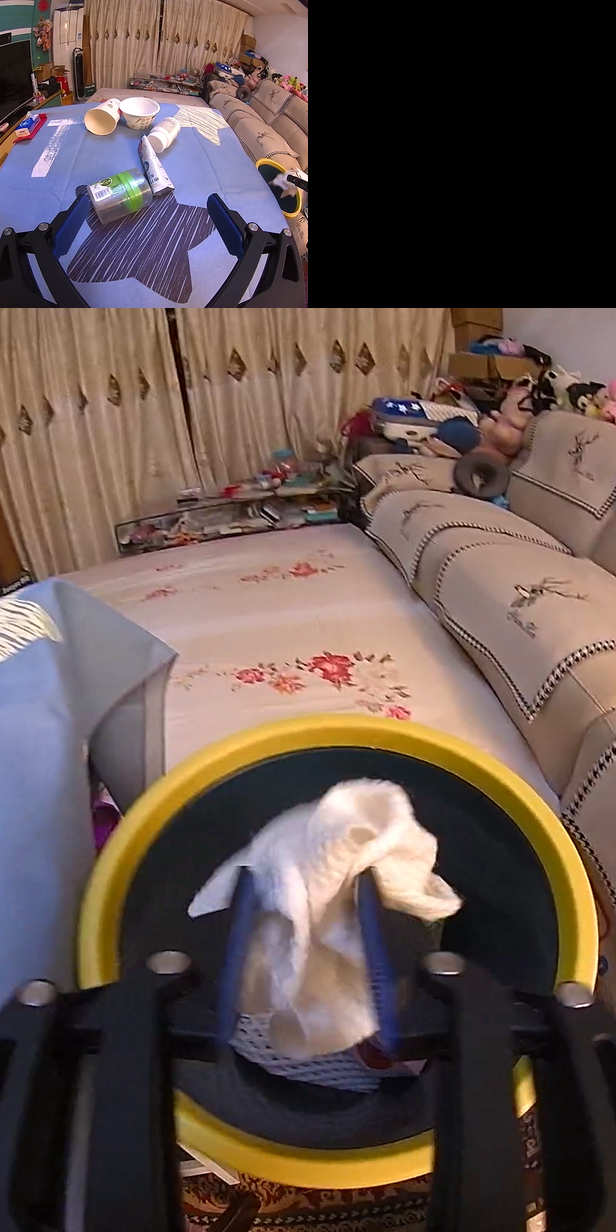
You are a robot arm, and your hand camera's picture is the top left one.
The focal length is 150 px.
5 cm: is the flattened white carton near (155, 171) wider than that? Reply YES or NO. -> NO
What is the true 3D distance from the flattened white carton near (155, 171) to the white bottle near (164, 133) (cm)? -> 8.3
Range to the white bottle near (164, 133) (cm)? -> 26.8
